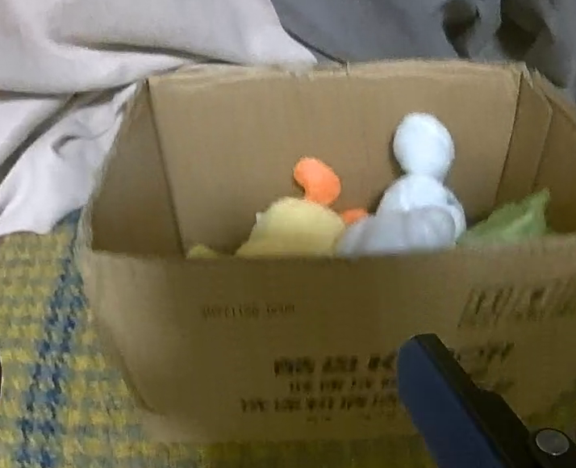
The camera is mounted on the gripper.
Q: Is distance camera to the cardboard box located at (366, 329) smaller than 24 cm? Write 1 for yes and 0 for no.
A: 1
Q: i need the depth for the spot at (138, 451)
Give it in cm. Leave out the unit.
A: 25.1
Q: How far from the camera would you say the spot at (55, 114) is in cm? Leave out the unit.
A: 40.0
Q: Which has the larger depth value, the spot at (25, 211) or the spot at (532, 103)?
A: spot at (25, 211)
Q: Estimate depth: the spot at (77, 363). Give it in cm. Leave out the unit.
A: 29.4
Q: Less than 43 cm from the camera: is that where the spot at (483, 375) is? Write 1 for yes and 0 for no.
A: 1
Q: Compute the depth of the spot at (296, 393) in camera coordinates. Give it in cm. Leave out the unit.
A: 21.0
